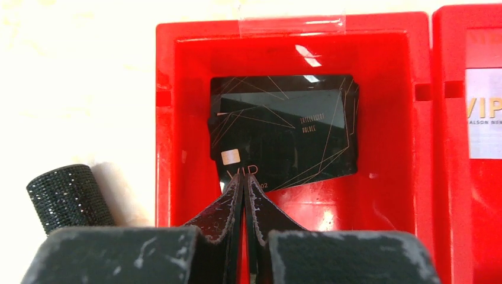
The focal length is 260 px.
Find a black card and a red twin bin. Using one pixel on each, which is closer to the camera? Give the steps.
Black card: at (283, 119), depth ~ 15.6 cm
Red twin bin: at (406, 193), depth ~ 11.3 cm
Compare the depths: 11.3 < 15.6
Closer to the camera: red twin bin
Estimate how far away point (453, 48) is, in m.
0.103
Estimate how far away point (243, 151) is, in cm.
15.9
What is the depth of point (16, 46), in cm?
20.8
